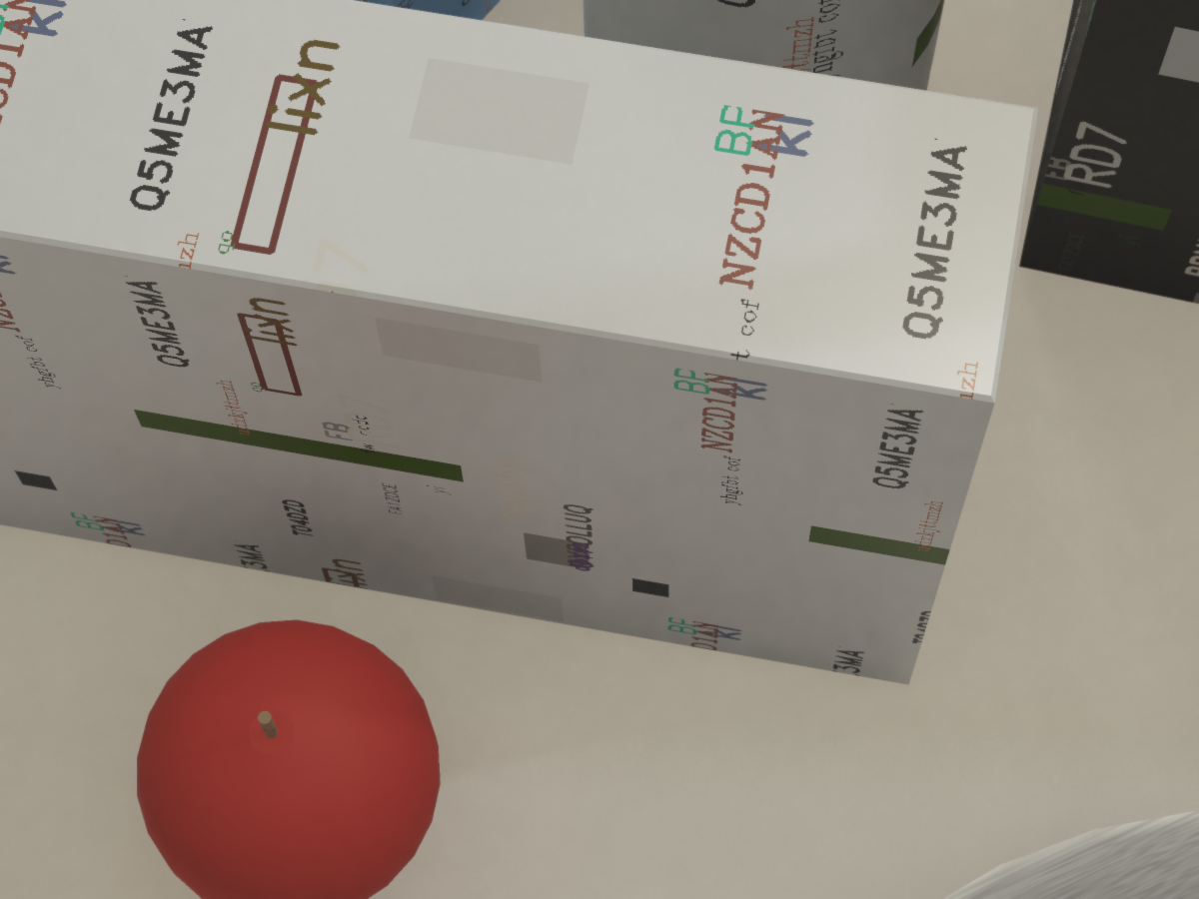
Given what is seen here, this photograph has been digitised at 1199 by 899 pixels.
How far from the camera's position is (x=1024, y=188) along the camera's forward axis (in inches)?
17.68

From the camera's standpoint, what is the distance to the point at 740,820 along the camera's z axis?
56.8 cm

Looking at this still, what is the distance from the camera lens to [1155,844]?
0.54 meters

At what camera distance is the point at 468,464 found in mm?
506

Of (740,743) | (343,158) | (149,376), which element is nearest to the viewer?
(343,158)

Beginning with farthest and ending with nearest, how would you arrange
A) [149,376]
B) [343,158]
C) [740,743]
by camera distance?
[740,743]
[149,376]
[343,158]

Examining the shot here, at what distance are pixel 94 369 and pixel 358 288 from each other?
0.249 feet

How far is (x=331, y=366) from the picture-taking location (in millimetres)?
474

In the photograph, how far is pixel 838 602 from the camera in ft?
1.76

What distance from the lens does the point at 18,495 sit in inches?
22.57

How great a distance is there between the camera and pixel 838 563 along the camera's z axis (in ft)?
1.70

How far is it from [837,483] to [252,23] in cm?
12.9

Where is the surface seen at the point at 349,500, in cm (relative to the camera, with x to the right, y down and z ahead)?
(-4.9, 1.0, 53.7)

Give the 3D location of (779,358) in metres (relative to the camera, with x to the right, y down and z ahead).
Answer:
(0.029, -0.015, 0.438)

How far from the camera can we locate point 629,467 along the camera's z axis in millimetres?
492

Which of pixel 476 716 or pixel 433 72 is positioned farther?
pixel 476 716

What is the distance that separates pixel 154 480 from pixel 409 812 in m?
0.09

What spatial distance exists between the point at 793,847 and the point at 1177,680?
90 millimetres

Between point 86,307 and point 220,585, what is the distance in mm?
131

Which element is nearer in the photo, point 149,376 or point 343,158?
point 343,158

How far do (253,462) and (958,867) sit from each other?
0.17 meters

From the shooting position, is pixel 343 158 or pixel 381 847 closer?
pixel 343 158

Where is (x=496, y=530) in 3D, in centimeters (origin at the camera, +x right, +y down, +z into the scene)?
(-2.0, 1.6, 53.7)
